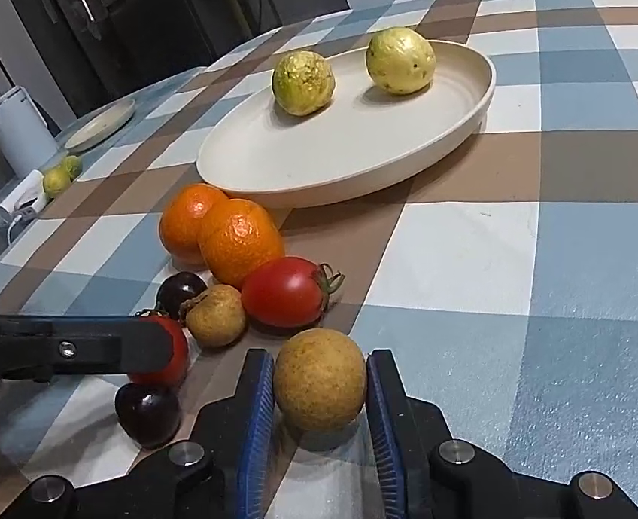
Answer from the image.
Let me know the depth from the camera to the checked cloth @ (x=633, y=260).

about 14.2 centimeters

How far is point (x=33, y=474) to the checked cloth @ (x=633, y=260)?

about 26.9 centimeters

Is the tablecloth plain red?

No, it's checked.

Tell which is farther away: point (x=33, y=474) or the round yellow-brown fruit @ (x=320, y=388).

point (x=33, y=474)

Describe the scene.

A table with a blue, white and brown checked cloth holds a group of small fruits, including orange, red, dark and yellow-brown ones. Behind them is a white oval plate with two greenish-yellow fruits on it. Black gripper jaws are around a round yellow-brown item in the foreground.

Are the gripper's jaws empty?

No, there is a round yellow-brown item between them.

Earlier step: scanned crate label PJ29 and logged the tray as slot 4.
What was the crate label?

PJ29

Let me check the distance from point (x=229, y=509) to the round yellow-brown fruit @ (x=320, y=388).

about 4.6 centimeters

